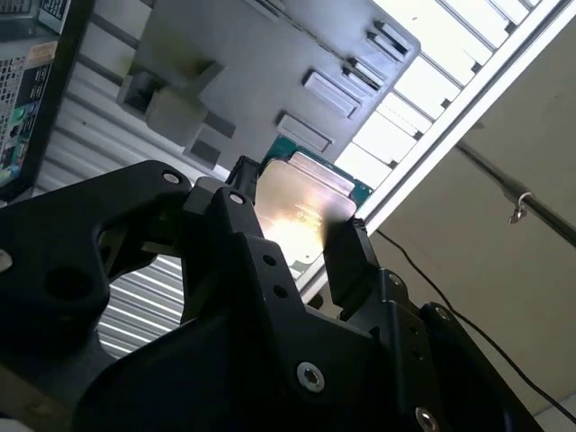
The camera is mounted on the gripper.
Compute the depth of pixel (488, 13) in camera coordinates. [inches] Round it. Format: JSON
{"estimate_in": 12}
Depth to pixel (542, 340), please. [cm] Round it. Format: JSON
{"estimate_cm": 181}
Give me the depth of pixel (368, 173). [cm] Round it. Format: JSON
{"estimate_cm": 40}
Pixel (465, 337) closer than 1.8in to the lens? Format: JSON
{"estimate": false}
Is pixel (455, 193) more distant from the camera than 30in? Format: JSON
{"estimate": true}
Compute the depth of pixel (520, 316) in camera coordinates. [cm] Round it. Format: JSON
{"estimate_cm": 170}
